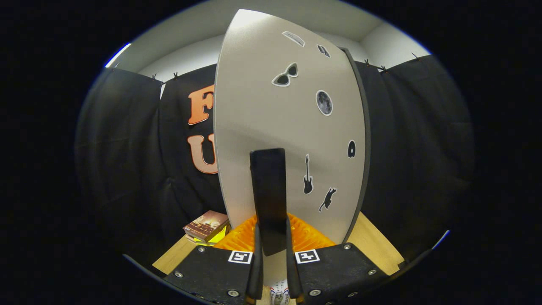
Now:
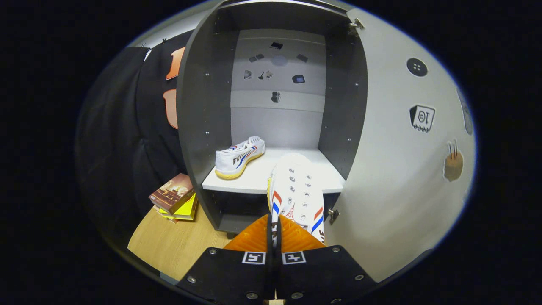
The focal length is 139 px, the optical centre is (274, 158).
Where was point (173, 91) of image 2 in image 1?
[198, 137]
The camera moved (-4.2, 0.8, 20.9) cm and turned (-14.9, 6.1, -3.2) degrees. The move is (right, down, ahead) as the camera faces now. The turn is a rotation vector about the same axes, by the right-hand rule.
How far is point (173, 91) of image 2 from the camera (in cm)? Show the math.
Match in image 1: (198, 137)
Lens distortion: too large to triangulate
Estimated depth ≈ 57.8 cm
